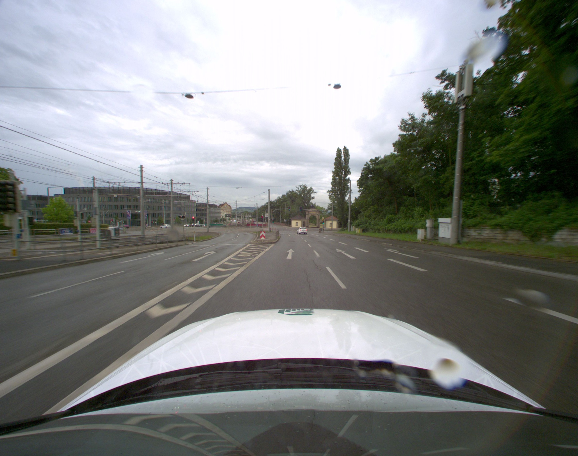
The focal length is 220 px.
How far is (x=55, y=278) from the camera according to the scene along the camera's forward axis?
7.12 meters

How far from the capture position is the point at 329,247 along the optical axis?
16437 mm

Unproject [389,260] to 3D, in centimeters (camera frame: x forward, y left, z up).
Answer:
(1001, -448, -153)

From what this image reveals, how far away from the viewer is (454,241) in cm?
1439

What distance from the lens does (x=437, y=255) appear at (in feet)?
37.7

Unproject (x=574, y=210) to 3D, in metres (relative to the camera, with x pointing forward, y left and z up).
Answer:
(9.85, -12.82, 0.75)

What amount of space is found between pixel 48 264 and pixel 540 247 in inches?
859

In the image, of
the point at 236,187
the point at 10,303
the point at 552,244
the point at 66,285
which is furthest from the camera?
the point at 236,187

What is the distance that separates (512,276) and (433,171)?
66.4 feet

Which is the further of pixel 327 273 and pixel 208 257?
pixel 208 257

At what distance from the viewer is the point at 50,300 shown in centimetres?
484

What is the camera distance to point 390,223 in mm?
28965

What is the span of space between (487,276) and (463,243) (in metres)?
9.53

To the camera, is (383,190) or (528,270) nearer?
(528,270)

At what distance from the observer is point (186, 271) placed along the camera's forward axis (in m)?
7.97

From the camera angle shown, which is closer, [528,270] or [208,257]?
[528,270]

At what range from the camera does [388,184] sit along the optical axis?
31.9 m

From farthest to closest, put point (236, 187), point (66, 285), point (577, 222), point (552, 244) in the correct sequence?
1. point (236, 187)
2. point (552, 244)
3. point (577, 222)
4. point (66, 285)

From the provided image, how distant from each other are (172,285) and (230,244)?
586 inches

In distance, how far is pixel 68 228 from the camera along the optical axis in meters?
32.9

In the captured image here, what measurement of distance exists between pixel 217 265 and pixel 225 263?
50 cm

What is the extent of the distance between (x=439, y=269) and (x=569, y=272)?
3221mm

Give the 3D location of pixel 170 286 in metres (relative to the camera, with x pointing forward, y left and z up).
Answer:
(5.88, 3.32, -1.59)
